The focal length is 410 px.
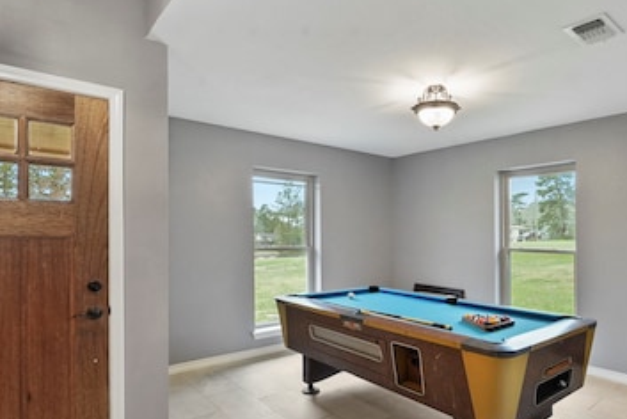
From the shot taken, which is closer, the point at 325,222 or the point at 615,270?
the point at 615,270

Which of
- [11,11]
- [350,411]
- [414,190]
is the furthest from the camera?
[414,190]

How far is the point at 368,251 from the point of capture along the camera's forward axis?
214 inches

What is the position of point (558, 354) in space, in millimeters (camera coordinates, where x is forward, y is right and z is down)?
(2105, 1402, 825)

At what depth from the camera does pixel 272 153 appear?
4.77 meters

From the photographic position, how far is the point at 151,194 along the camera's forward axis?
248 cm

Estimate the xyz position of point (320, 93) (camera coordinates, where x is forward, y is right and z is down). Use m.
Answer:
(3.33, 0.09, -0.90)

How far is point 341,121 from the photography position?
13.5 feet

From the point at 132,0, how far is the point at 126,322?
5.90 ft

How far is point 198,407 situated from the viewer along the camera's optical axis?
10.4ft

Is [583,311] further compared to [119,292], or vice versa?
[583,311]

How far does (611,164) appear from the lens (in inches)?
138

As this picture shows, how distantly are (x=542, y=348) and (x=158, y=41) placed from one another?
2765mm

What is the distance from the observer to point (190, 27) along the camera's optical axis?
94.6 inches

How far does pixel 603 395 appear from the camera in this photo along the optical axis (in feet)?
9.93

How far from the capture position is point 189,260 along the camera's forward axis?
166 inches

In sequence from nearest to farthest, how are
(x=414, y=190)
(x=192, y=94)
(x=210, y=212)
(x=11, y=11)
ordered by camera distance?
(x=11, y=11) < (x=192, y=94) < (x=210, y=212) < (x=414, y=190)

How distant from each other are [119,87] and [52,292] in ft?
3.75

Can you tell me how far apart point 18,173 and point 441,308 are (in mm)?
2856

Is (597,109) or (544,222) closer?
(597,109)

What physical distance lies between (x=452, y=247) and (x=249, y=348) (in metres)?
2.67

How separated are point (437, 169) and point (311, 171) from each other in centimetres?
160

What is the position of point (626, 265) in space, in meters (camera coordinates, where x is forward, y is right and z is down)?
(3.35, 2.84, 0.51)
